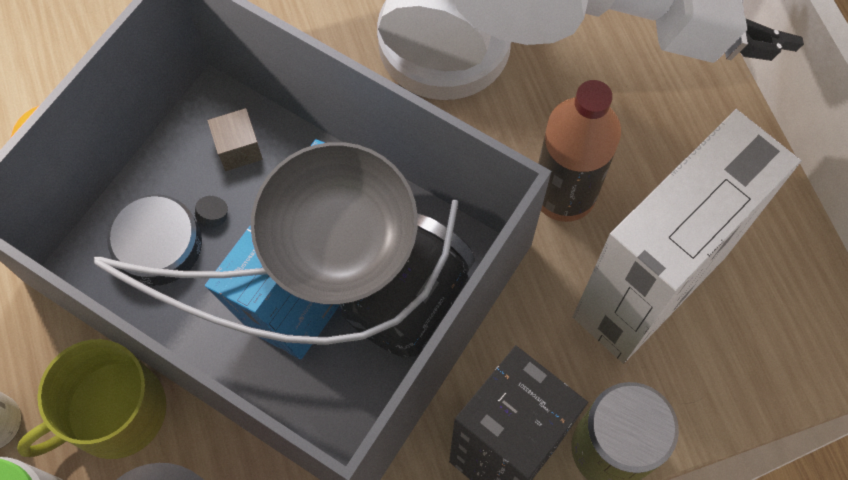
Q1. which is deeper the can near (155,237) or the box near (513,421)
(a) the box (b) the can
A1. (b)

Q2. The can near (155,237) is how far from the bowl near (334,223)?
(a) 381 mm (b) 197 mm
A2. (b)

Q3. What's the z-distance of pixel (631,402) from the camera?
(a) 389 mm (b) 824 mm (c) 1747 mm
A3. (b)

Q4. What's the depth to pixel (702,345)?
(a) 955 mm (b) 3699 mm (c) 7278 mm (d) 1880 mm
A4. (a)

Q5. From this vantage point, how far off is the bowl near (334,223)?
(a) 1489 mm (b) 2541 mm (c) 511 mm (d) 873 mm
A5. (d)

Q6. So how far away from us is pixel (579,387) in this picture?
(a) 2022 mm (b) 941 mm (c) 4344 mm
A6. (b)

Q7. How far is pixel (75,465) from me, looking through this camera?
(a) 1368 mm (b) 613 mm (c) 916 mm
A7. (c)

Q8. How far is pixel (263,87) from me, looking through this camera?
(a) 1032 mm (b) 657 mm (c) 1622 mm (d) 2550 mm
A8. (a)

